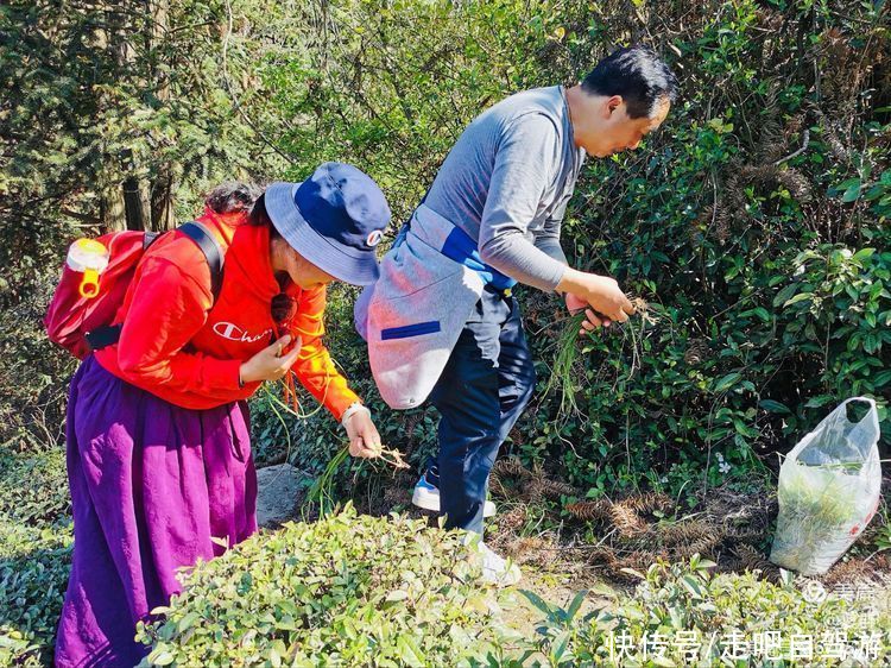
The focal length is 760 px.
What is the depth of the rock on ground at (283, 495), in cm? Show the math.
Edges: (283, 463), (283, 522)
Actual size ≈ 30.4 cm
Size in the image = 522 − 463 = 59 px
Distance = focal length × actual size ÷ size in the image = 760 × 30.4 ÷ 59 = 391.6 cm
